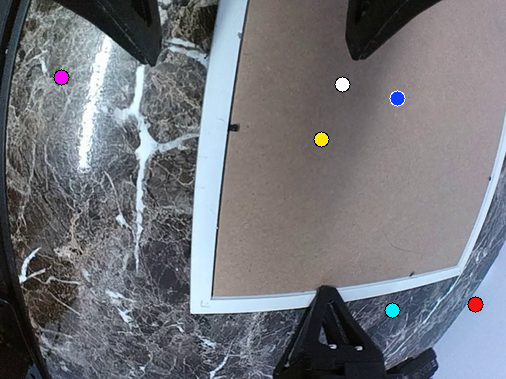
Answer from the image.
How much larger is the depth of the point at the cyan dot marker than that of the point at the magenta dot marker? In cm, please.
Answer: 18.0
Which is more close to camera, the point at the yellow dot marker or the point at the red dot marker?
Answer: point at the yellow dot marker
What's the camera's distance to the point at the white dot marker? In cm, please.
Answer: 17.5
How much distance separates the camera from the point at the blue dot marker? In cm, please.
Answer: 18.7
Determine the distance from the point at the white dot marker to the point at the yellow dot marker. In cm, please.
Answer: 4.3
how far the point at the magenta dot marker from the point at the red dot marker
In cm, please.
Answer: 71.6
